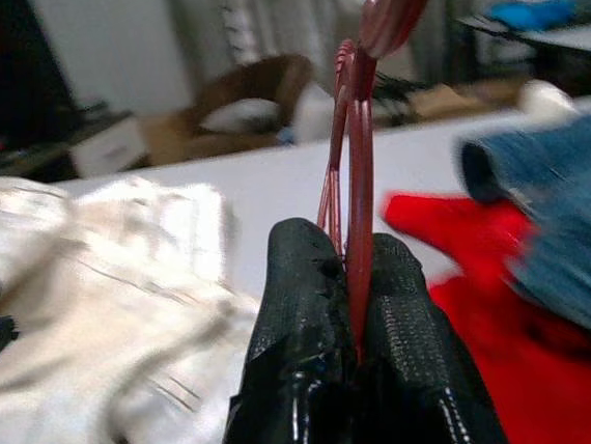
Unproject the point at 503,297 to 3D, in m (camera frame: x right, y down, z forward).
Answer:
(0.106, 0.038, 0.211)

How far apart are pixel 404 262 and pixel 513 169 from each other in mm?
256

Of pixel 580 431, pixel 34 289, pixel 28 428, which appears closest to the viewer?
pixel 580 431

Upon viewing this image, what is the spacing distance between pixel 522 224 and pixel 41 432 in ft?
0.917

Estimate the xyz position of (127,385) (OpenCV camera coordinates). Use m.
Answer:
(-0.083, 0.081, 0.212)

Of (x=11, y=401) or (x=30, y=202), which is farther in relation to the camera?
(x=30, y=202)

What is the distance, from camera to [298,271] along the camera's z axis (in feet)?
0.231

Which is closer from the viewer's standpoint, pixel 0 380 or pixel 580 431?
pixel 580 431

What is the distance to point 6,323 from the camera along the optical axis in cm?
21.6

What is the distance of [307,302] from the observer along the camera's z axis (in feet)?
0.208

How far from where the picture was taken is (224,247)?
1.378 ft

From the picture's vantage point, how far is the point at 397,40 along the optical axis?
6.3 cm

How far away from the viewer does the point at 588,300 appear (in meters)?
0.159

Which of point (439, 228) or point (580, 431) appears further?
point (439, 228)

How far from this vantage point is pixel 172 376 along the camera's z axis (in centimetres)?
21.0

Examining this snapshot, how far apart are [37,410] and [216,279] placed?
165 mm

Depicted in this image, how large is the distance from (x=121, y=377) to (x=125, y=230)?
0.246 m

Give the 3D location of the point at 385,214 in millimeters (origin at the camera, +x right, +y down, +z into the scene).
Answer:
(90, -8, 418)

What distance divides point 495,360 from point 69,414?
20.6 cm

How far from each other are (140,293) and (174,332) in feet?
0.243

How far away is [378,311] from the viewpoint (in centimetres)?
6.5

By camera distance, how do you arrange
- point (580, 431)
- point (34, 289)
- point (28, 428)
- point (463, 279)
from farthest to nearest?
point (34, 289) → point (463, 279) → point (28, 428) → point (580, 431)

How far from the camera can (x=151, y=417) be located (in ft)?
0.658
